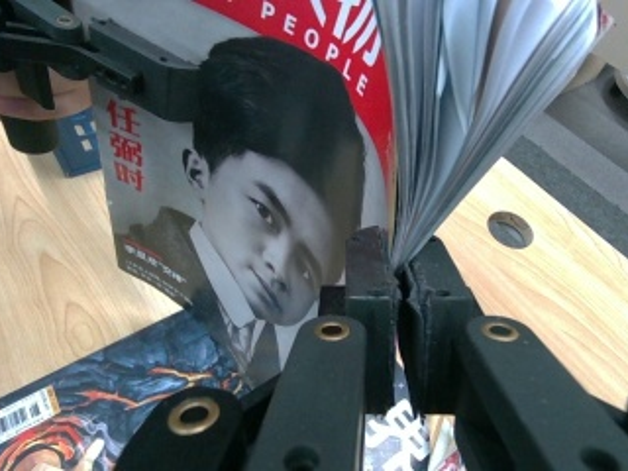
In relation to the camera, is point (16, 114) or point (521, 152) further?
point (521, 152)

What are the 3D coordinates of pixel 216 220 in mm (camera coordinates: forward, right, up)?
(212, -46, 7)

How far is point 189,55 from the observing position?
0.16m

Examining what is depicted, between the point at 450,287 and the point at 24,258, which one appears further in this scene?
the point at 24,258

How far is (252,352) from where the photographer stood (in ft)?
0.82

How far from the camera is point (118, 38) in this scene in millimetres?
165

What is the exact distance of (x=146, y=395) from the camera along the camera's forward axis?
276 mm

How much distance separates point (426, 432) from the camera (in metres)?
0.27

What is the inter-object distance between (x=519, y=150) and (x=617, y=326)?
1.23m

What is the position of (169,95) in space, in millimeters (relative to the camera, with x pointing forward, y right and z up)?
(168, -55, 54)

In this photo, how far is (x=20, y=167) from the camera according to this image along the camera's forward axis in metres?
0.43

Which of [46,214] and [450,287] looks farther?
[46,214]

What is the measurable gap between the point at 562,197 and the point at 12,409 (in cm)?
146.4

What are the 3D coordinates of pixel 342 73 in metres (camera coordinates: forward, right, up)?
(0.131, 0.009, 0.050)

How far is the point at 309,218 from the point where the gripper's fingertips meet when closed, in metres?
0.07

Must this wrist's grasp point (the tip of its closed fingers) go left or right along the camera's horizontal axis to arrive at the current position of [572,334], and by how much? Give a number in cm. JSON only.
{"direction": "right", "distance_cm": 21.0}

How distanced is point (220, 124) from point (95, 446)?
205 mm

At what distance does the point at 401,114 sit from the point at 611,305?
413 mm

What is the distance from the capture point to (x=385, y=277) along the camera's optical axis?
84mm

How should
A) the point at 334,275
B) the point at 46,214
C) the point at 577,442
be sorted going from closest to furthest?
the point at 577,442 < the point at 334,275 < the point at 46,214

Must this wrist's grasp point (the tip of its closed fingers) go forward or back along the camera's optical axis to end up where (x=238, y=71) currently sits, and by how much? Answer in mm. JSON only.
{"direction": "forward", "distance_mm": 44}

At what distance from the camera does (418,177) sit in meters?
0.08

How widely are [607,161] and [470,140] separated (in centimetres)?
173.8

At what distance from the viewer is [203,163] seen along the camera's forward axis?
0.641ft

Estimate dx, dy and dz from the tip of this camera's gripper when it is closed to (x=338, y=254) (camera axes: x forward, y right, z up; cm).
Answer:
(5.8, -0.9, -0.1)

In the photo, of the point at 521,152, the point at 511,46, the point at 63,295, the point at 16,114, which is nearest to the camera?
the point at 511,46

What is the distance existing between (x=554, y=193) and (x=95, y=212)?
1.36 metres
